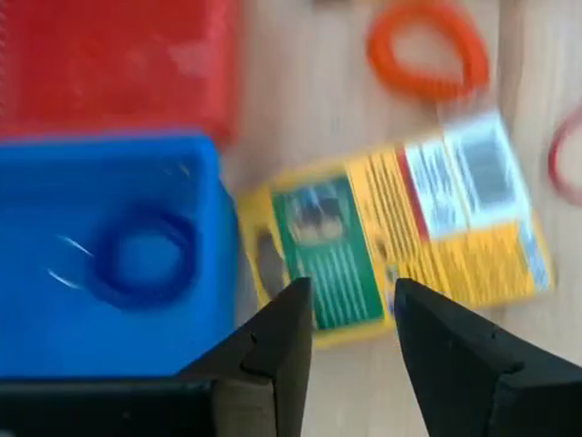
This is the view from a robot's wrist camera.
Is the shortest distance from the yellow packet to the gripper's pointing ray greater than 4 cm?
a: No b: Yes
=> a: No
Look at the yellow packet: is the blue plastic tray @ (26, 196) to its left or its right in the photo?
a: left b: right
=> a: left
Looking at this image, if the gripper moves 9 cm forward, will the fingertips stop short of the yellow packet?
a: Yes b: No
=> b: No
